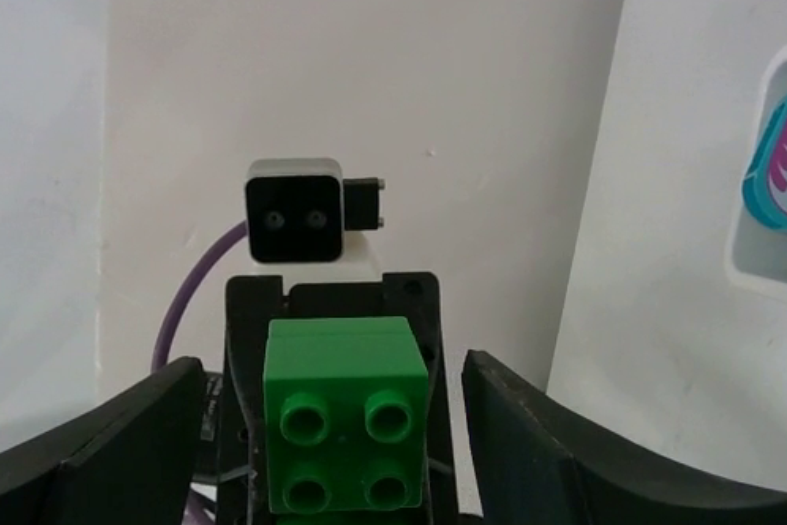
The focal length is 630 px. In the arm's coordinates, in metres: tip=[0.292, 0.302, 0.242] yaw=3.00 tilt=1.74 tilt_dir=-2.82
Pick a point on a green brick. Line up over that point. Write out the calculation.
Green brick: pixel (346, 383)
Going straight down, the gripper lands: right of the image
Offset right in the image: about -0.006 m
Offset up in the image: about -0.029 m
Image right, in the arm's axes = (cos(yaw), sin(yaw)) = (cos(3.00), sin(3.00)) = (-0.990, 0.141)
Image up, in the arm's axes = (-sin(yaw), cos(yaw)) = (-0.141, -0.990)
Move = offset right * image right + offset up * image up = -0.006 * (-0.990, 0.141) + (-0.029) * (-0.141, -0.990) = (0.010, 0.028) m
Goal = tip + move = (0.292, 0.302) + (0.010, 0.028) = (0.302, 0.330) m
Length of the move = sqrt(0.010^2 + 0.028^2) = 0.030 m
Lined up before moving (within 0.02 m)? 0.030 >= 0.02, so no
